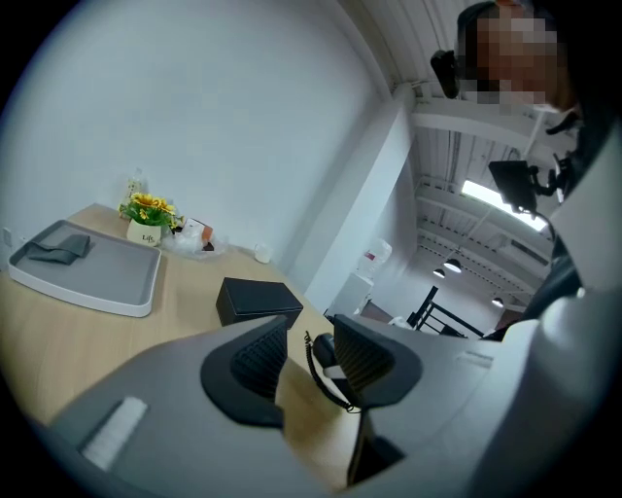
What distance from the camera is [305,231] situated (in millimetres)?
1199

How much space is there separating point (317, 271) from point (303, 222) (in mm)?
404

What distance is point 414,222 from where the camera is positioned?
11.487 feet

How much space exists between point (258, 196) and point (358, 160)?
2.879 ft

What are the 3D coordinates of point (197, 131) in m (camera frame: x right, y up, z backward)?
(-0.506, 0.518, -0.448)

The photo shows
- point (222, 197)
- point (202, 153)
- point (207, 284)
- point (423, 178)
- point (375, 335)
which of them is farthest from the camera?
point (423, 178)

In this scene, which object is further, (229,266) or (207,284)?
(229,266)

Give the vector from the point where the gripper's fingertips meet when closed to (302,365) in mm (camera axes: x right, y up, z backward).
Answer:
(-31, -245, -204)

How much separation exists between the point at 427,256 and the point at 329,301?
5.050 meters

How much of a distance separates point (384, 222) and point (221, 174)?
235.6 cm

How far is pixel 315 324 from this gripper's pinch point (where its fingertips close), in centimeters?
47.6

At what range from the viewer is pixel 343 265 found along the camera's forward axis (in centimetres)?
131.4

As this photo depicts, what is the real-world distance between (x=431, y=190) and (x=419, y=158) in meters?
0.818

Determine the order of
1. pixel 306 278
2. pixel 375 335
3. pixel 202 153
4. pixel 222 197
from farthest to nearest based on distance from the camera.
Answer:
pixel 306 278 > pixel 222 197 > pixel 202 153 > pixel 375 335

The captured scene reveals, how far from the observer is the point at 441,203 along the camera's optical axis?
223.0 centimetres

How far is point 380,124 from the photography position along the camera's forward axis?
39.94 inches

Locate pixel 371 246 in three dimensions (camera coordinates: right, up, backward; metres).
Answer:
(0.715, 0.018, -1.673)

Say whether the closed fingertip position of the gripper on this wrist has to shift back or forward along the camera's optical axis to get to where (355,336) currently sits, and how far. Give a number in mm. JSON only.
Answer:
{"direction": "back", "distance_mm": 36}

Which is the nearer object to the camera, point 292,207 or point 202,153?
point 202,153

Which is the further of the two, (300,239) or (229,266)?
(300,239)

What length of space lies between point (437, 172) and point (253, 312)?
3.237m

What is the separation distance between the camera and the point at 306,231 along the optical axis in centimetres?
120.3

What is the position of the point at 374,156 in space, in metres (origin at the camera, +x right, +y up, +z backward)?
(0.502, 0.736, -1.007)

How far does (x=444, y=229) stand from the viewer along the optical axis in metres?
3.434

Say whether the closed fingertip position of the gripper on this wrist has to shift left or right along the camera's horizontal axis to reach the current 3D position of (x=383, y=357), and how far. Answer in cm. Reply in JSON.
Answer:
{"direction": "right", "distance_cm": 2.4}

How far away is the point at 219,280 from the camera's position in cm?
46.0

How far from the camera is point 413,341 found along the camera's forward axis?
54 mm
